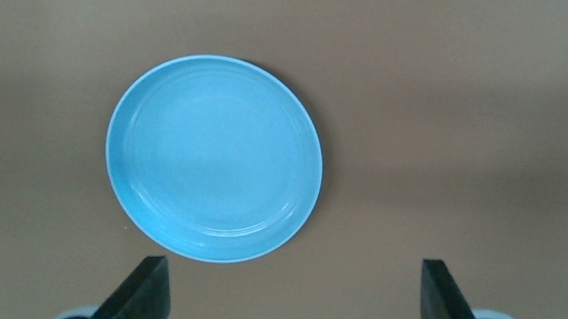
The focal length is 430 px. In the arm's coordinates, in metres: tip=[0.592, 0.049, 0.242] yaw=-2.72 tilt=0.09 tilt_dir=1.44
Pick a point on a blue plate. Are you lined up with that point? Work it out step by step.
Blue plate: at (215, 155)
Spot straight below the gripper: (325, 127)
Offset right in the image ≈ -0.106 m
Offset up in the image ≈ -0.027 m
Image right, in the arm's axes = (cos(yaw), sin(yaw)) = (cos(-2.72), sin(-2.72)) = (-0.912, -0.409)
Image up, in the arm's axes = (-sin(yaw), cos(yaw)) = (0.409, -0.912)
Move = offset right × image right + offset up × image up = -0.106 × (-0.912, -0.409) + (-0.027) × (0.409, -0.912) = (0.086, 0.068) m
New position = tip + move = (0.592, 0.049) + (0.086, 0.068) = (0.678, 0.117) m
Length of the move = √(0.086² + 0.068²) = 0.110 m
Lined up (within 0.02 m)? 0.110 ≥ 0.02, so no
